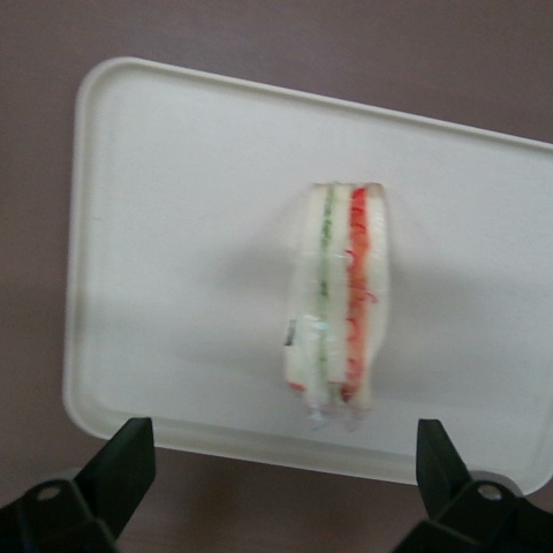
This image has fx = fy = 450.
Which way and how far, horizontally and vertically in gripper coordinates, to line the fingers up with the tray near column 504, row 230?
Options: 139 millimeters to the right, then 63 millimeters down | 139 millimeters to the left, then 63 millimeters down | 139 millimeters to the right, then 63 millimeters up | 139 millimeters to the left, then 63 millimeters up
139 millimeters to the right, then 63 millimeters up

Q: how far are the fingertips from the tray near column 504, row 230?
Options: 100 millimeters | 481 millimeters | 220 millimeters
220 millimeters

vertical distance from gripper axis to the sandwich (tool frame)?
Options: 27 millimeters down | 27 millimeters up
27 millimeters up

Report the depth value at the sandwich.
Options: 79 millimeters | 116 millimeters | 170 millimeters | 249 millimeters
249 millimeters

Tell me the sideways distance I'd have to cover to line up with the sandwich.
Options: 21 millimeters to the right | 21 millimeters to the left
21 millimeters to the right

